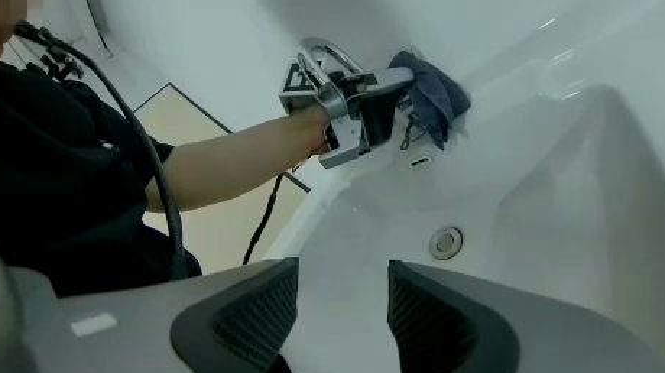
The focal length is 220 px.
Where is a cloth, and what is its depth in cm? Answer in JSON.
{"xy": [432, 94], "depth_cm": 29.0}
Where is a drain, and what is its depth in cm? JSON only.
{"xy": [445, 240], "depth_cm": 36.3}
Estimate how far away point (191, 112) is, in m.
1.05
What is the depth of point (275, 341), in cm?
8.6
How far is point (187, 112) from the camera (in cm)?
104.2
